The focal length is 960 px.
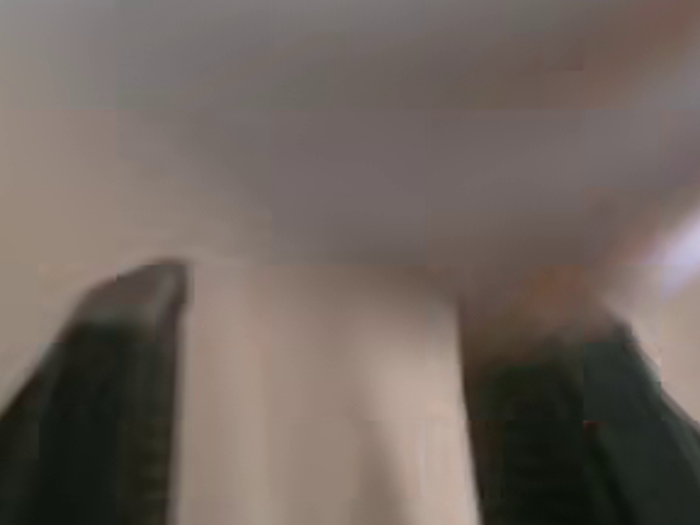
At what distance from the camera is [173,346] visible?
8.1cm

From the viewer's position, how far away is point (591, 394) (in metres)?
0.070

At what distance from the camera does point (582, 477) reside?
0.225 ft

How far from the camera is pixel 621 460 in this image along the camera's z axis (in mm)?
68
